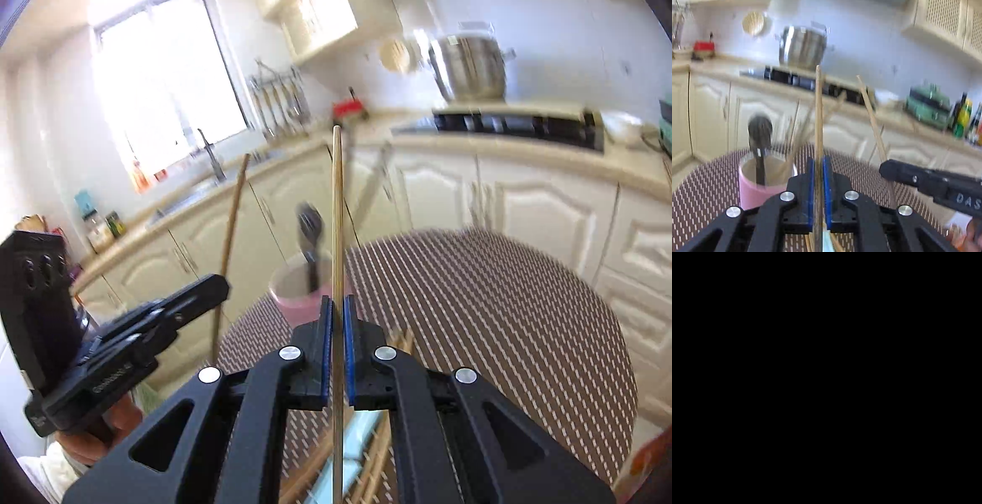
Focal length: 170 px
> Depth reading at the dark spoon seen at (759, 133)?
Approximately 8.6 in
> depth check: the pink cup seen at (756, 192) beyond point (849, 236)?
No
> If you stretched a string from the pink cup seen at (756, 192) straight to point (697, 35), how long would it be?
Approximately 69.4 in
